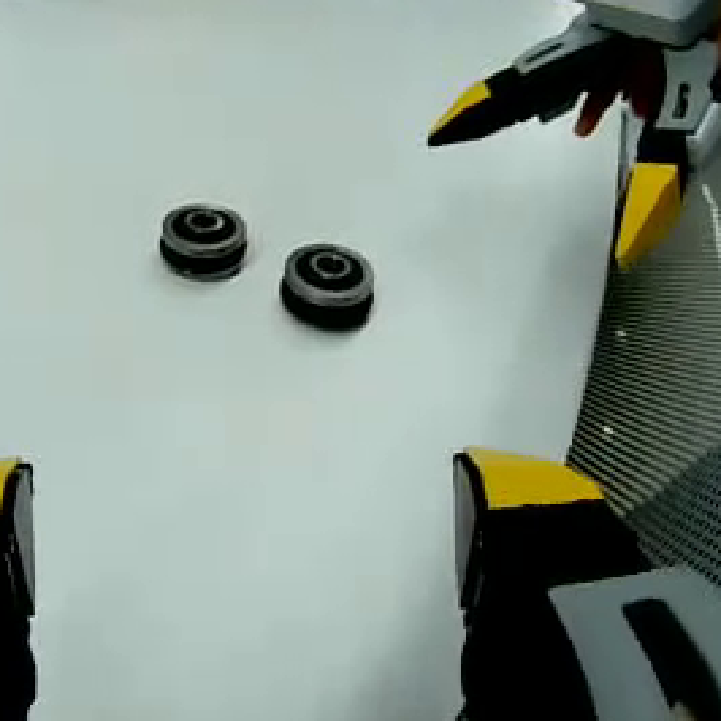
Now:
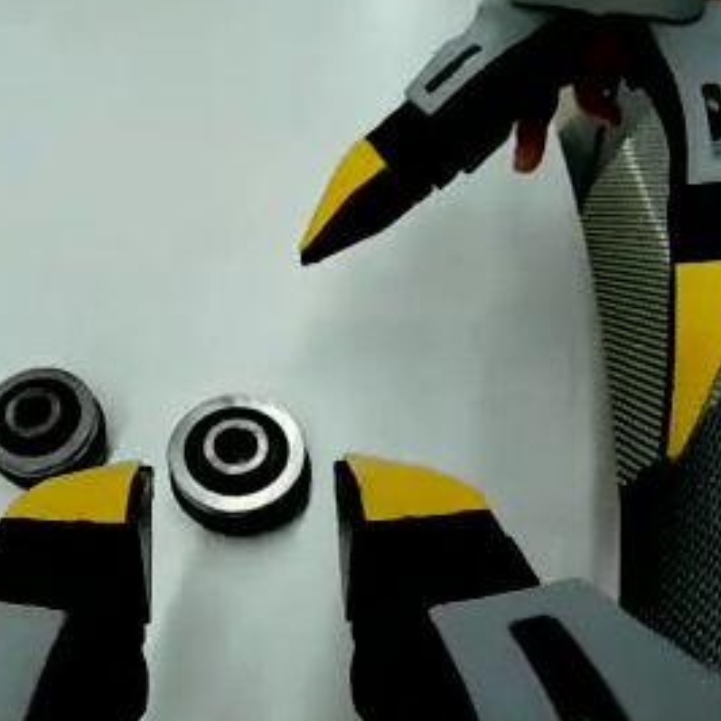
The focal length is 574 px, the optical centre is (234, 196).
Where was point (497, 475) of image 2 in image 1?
[500, 349]
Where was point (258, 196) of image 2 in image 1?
[382, 163]
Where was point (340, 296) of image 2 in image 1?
[422, 228]
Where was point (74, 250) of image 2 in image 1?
[244, 161]
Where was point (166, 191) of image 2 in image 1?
[317, 145]
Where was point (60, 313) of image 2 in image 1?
[227, 190]
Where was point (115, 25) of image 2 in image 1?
[296, 39]
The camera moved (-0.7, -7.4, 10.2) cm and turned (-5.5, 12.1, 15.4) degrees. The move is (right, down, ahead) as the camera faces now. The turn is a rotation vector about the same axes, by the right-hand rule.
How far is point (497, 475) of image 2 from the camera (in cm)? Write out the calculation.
In image 1: (500, 349)
Lens distortion: too large to triangulate
Depth by eye ≈ 15.9 cm
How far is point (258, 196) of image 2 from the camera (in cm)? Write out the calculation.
In image 1: (382, 163)
Lens distortion: small
Without the rotation = (382, 163) rotated by (5.5, -12.1, -15.4) degrees = (239, 88)
Parallax in y = 88 - 196 = -108 px
Pixels from centre = 88 - 196 = -108 px
Depth = (focal length · move down - pixels from centre · move ahead) / parallax = (574 · (-7.4) - (-108) · 10.2) / (-108) = (-4247.6 - (-1101.6)) / (-108) = -3146 / (-108) = 29.1 cm
